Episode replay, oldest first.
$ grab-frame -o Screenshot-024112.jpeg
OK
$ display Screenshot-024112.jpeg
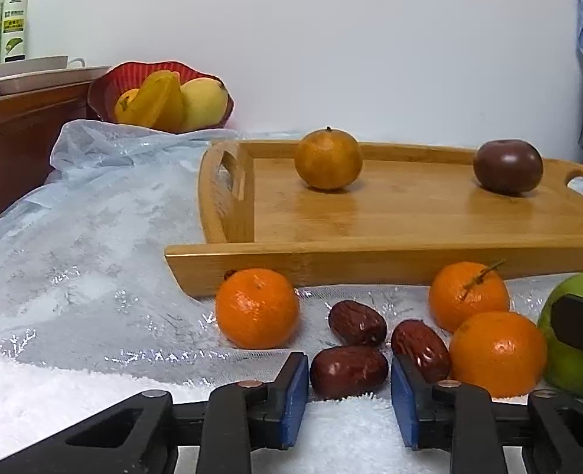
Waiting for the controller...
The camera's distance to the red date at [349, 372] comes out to 5.8 inches.
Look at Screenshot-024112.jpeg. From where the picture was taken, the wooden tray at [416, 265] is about 8.5 inches away.
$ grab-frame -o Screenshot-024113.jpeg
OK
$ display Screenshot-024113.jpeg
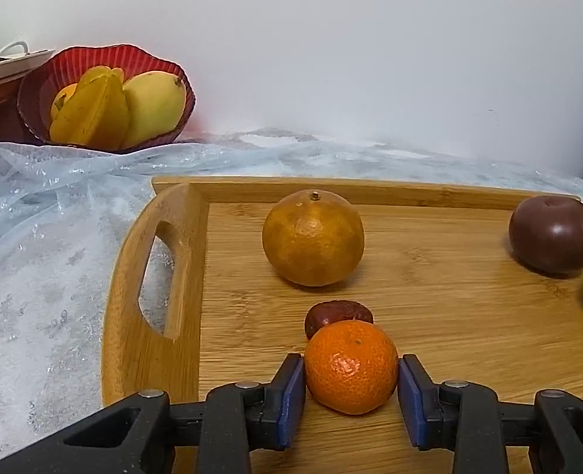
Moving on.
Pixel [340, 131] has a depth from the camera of 26.1 inches.
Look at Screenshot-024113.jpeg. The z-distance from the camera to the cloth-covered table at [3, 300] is 8.7 inches.
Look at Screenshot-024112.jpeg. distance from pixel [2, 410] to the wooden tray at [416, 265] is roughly 7.9 inches
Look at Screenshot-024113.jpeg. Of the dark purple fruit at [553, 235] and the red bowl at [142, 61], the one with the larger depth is the red bowl.
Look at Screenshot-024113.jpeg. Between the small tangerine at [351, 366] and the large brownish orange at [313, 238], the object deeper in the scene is the large brownish orange.
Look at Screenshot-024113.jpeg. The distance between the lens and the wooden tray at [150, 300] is 8.5 inches.
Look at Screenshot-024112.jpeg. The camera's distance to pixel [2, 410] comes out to 5.2 inches.
